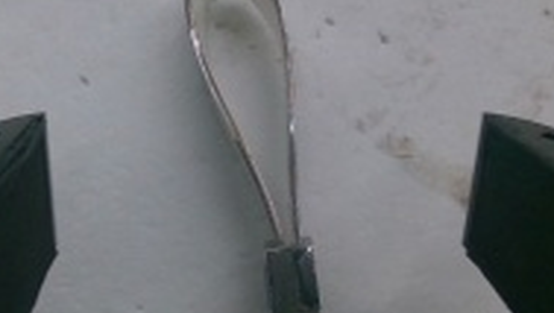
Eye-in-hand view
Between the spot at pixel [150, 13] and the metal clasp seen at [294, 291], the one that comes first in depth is the metal clasp seen at [294, 291].
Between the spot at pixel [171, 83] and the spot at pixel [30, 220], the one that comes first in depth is the spot at pixel [30, 220].
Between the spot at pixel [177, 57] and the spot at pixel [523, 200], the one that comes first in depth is the spot at pixel [523, 200].
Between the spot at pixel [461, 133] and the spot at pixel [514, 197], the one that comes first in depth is the spot at pixel [514, 197].
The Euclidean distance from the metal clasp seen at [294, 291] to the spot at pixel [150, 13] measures 83 millimeters.
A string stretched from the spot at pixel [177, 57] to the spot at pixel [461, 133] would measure 69 millimeters.
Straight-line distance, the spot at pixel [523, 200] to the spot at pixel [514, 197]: 2 millimeters.
